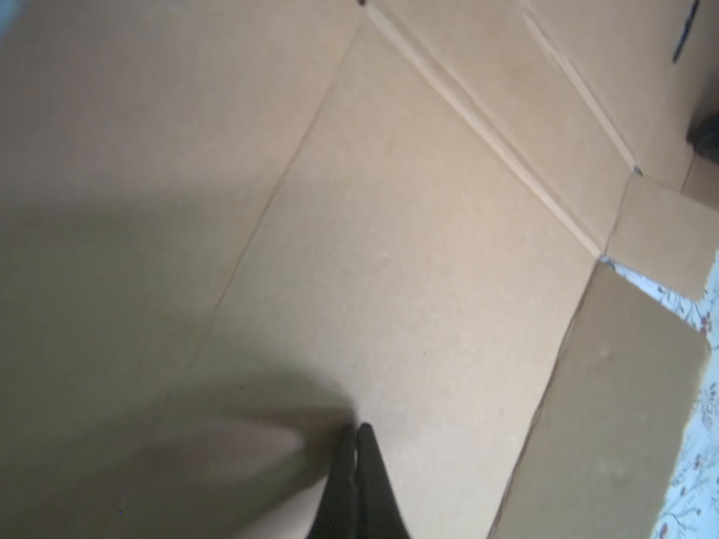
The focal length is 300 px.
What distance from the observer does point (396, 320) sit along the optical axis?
0.324 ft

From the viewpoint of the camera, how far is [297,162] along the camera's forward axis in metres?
0.08

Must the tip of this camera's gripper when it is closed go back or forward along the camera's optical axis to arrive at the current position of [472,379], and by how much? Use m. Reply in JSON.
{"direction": "forward", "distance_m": 0.022}

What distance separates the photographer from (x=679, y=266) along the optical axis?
0.544ft

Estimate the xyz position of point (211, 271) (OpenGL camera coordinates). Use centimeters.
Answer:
(-3.6, 0.0, -7.3)

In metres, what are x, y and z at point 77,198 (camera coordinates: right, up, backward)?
(-0.058, 0.014, -0.062)

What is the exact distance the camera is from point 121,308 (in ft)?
0.22

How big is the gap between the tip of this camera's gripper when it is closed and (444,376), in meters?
0.04

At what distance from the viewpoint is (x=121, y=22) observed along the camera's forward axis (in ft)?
0.20

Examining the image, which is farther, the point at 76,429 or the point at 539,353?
the point at 539,353

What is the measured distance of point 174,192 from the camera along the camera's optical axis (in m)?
0.07

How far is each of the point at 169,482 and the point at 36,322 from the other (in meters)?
0.04

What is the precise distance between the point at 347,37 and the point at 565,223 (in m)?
0.11

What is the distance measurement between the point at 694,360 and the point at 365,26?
0.23m

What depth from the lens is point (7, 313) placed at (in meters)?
0.06

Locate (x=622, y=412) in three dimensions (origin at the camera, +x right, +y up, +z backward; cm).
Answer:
(12.8, -6.5, -14.9)

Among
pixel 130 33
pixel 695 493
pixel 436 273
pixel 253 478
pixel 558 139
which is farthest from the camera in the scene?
pixel 695 493

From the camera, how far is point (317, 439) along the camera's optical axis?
0.299 feet

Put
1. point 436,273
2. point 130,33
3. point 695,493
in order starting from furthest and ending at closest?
point 695,493 → point 436,273 → point 130,33

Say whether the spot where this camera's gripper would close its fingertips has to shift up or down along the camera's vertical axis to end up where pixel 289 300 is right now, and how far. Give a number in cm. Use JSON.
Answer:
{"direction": "up", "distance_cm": 4.3}

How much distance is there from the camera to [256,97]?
74mm

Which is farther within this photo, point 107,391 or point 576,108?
point 576,108

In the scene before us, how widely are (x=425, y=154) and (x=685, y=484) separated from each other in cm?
32.1

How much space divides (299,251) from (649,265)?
18.2 cm

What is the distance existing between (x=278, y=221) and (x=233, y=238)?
1.2 cm

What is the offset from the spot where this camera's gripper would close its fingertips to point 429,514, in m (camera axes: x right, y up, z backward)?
(0.028, -0.036, -0.021)

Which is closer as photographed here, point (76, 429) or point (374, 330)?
point (76, 429)
